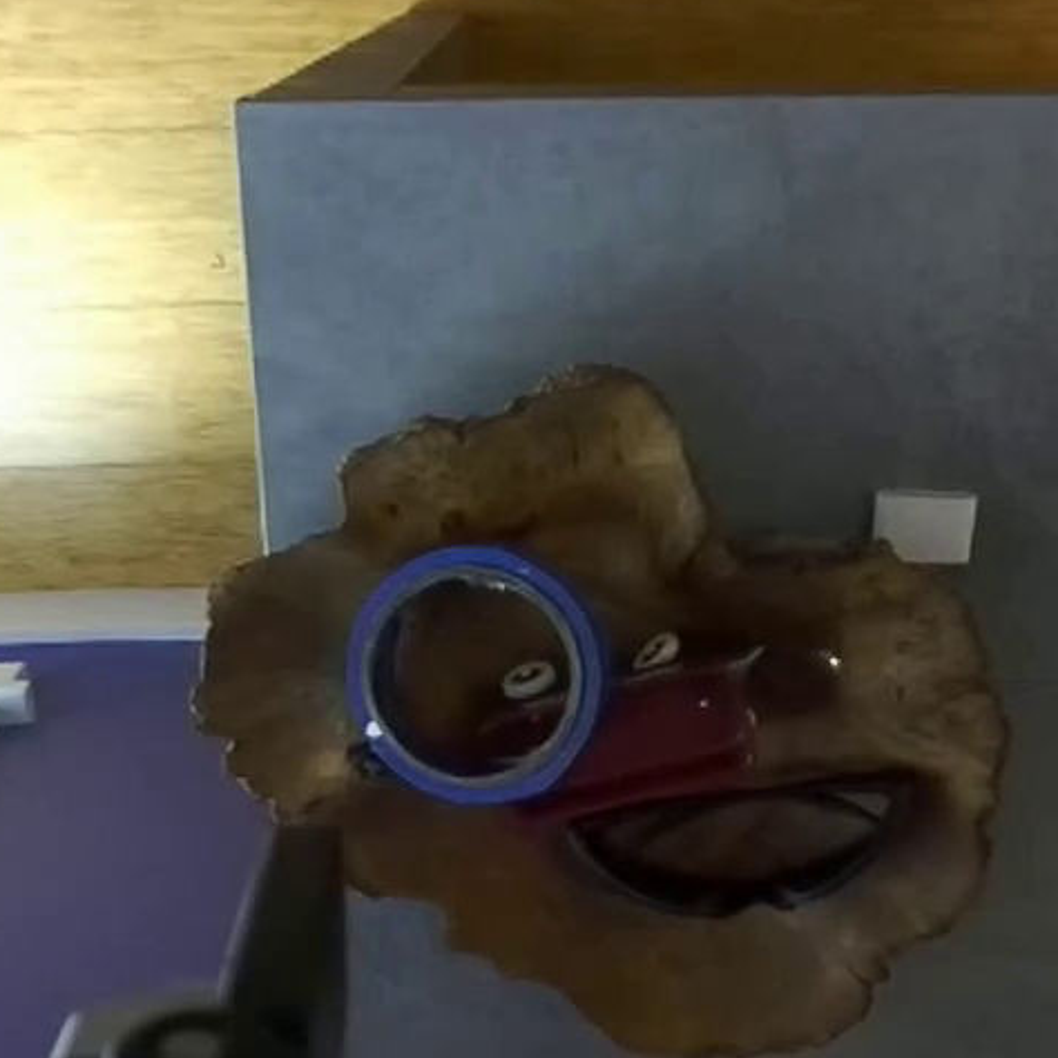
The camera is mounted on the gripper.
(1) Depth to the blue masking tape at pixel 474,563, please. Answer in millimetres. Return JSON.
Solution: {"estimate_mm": 589}
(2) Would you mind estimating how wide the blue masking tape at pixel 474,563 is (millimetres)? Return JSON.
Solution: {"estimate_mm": 97}
